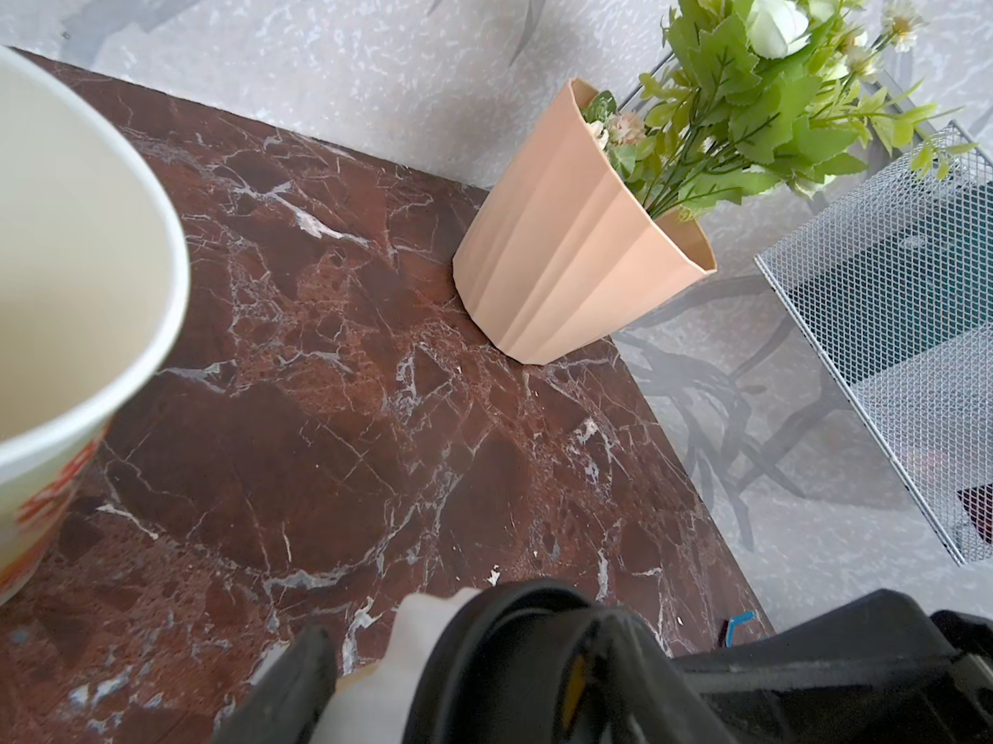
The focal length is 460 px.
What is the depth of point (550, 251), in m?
0.372
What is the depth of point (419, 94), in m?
0.484
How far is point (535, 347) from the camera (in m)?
0.449
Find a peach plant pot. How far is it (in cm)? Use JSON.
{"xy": [567, 261], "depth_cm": 36.7}
